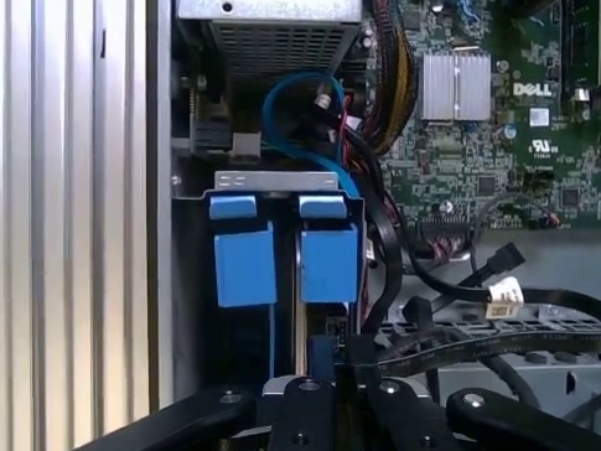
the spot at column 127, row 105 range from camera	319 millimetres
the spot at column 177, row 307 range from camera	187 millimetres
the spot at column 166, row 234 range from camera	163 millimetres
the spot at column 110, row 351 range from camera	327 millimetres
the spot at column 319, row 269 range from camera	178 millimetres
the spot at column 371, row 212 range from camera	217 millimetres
